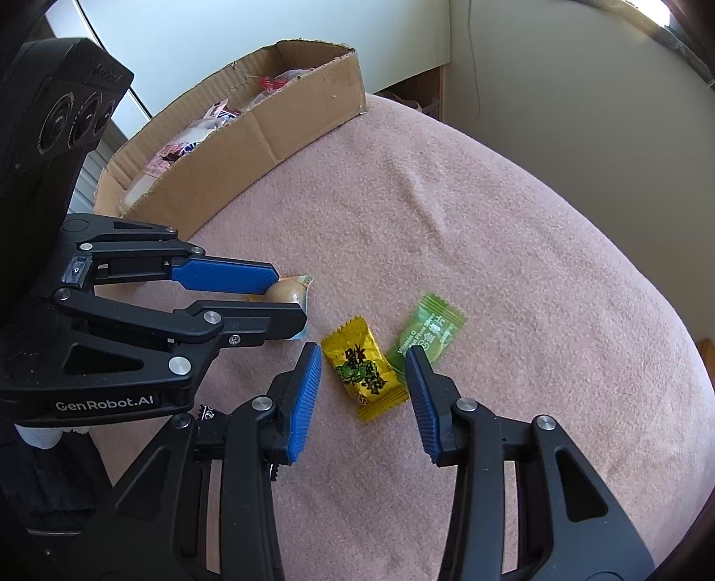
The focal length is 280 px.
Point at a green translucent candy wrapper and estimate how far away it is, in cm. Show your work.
Pixel: (428, 330)
Opposite edges: (403, 328), (442, 353)
Size in pixels = √((442 − 403)² + (353 − 328)²) = 46 px
Physical size ≈ 2.2 cm
Distance from the camera = focal length × physical size ÷ size in pixels = 280 × 2.2 ÷ 46 = 13.4 cm
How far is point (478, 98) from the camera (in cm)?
48.2
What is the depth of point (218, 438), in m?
0.061
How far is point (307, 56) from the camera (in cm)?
21.6
